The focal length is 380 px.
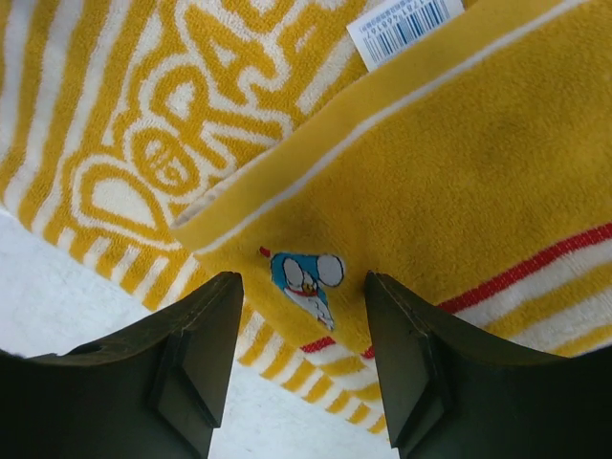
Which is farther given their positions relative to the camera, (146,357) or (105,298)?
(105,298)

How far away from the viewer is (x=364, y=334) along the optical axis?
160 millimetres

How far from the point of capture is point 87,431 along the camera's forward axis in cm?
5.2

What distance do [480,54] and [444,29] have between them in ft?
0.050

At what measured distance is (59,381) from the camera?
4.3 centimetres

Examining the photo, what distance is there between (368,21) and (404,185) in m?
0.060

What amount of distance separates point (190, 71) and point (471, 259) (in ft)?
0.444

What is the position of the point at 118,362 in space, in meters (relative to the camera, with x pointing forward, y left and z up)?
(0.058, 0.029, -0.021)

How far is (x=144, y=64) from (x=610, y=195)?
188 millimetres

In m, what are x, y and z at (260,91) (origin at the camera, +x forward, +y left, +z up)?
(0.153, 0.018, 0.056)

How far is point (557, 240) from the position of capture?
142 mm

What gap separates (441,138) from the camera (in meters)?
0.139

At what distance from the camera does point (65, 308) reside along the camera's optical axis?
0.860 feet

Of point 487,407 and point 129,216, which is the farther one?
point 129,216

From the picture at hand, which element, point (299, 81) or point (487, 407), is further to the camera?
point (299, 81)

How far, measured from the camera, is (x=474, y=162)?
140 millimetres

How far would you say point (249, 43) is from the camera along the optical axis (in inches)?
5.68
